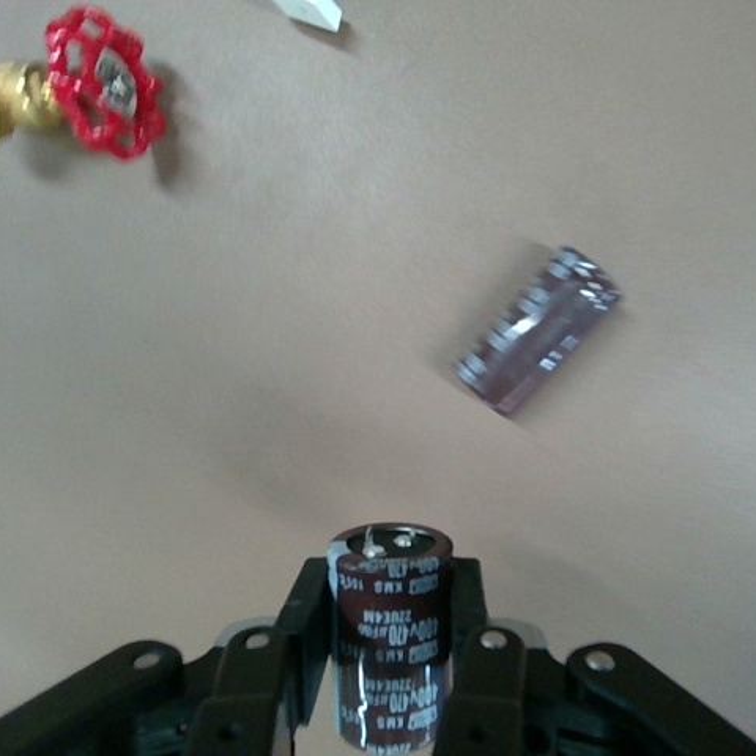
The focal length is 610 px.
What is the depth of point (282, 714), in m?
0.10
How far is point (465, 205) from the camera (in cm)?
24.0
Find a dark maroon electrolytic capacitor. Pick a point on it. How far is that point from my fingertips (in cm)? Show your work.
Where the fingertips would meet: pixel (390, 615), depth ≈ 16.4 cm
Dark maroon electrolytic capacitor: pixel (572, 292), depth ≈ 21.0 cm
Ahead = object depth - fingertip depth = 21.0 - 16.4 = 4.6 cm
Right of the fingertips ≈ 6.0 cm
Down from the fingertips ≈ -9.4 cm
Straight-line distance = √(ahead² + right² + down²) = √(4.6² + 6.0² + (-9.4)²) = 12.1 cm
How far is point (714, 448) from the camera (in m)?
0.24
